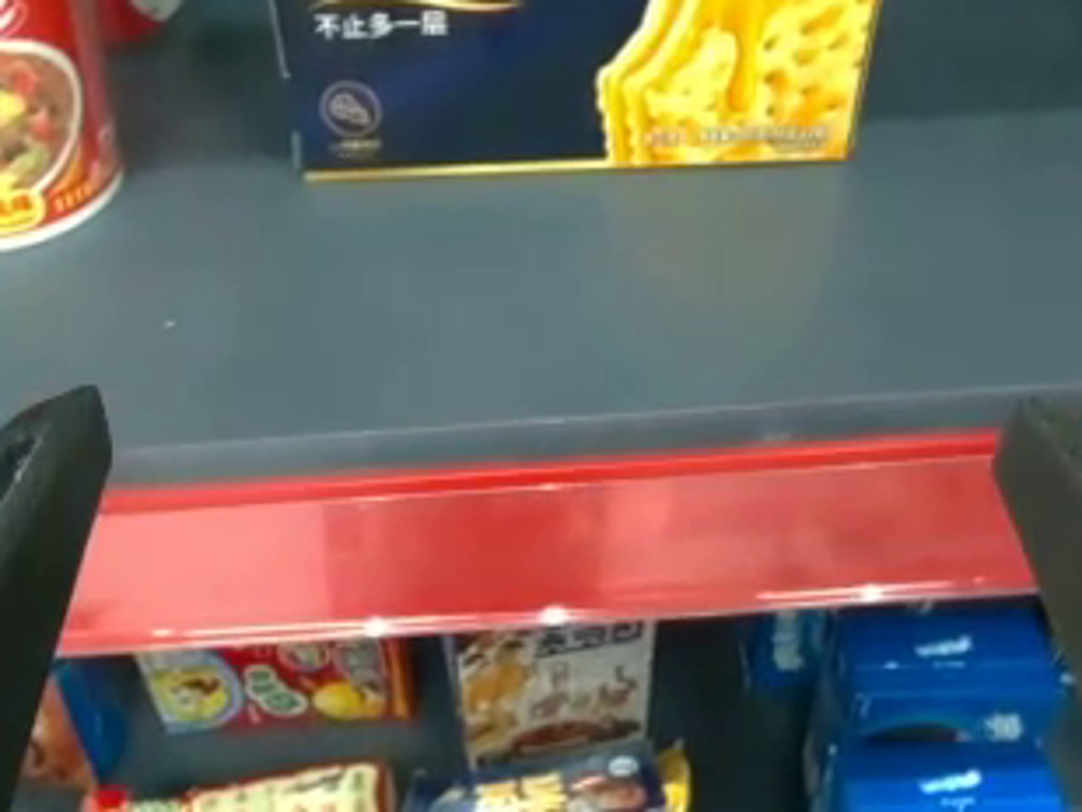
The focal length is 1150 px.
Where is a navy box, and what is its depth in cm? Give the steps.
Pixel: (576, 12)
Edge pixels: (271, 15), (880, 15)
Size in the image = 880 - 271 = 609 px
Real size ≈ 16.0 cm
Distance = focal length · real size / size in the image = 1150 · 16.0 / 609 = 30.2 cm
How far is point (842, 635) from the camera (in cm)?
55.0
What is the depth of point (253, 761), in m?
0.647
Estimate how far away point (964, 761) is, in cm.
50.0
